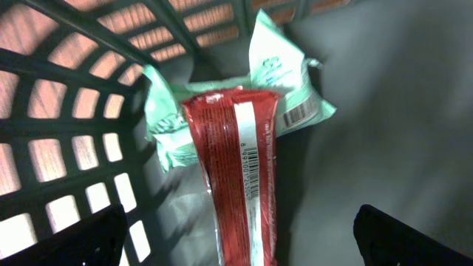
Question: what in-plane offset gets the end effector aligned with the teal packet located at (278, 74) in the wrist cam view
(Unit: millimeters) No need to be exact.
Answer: right by 23 millimeters; up by 43 millimeters

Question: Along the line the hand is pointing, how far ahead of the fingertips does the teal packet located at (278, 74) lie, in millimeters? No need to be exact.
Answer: 66 millimeters

